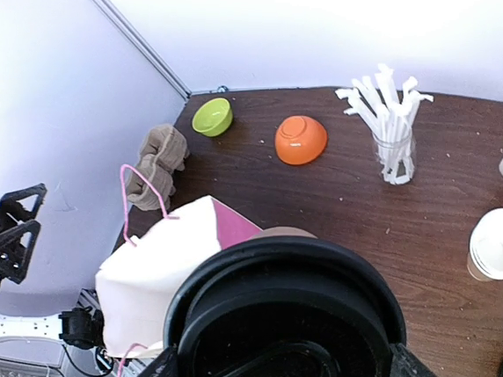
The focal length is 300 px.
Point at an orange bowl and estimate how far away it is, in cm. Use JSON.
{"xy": [300, 141], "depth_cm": 59.2}
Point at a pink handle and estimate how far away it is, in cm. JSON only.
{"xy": [130, 241], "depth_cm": 33.9}
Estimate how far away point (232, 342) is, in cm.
8.3
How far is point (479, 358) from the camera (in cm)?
34.1
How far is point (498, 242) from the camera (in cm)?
30.7
